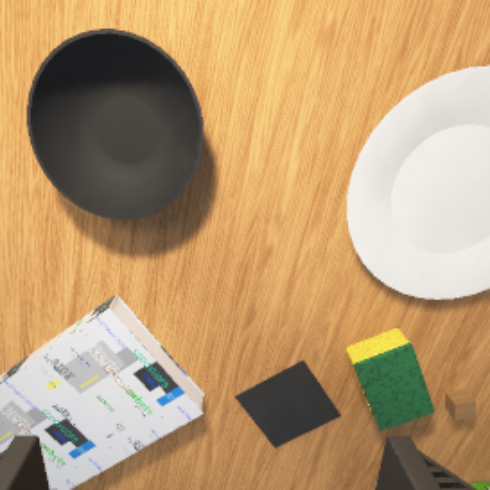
Question: gripper pushed 20 inches where it points... still short of the book seen at <87, 397>? Reply YES or NO.
Answer: NO

Question: Up-down offset from the TCP line to the plate seen at <465, 182>, per the wrist camera?
Answer: Up 1.0 inches

Question: Are the gripper fingertips closer than 7 inches to the sponge seen at <390, 379>? Reply YES or NO.
Answer: NO

Question: how far ahead along the gripper direction is the plate seen at <465, 182>
Answer: 12.7 inches

Question: Which is the closer one to the gripper tips, the tile seen at <288, 404> or the bowl seen at <115, 124>?
Answer: The bowl

Question: Determine if the end effector, advanced 20 inches along its pointing direction, would still be short of the surface at <119, 236>. Reply YES or NO.
Answer: NO

Question: Where is the surface at <119, 236> left-right relative to the gripper fingers, and how far?
Answer: Left 3.8 inches

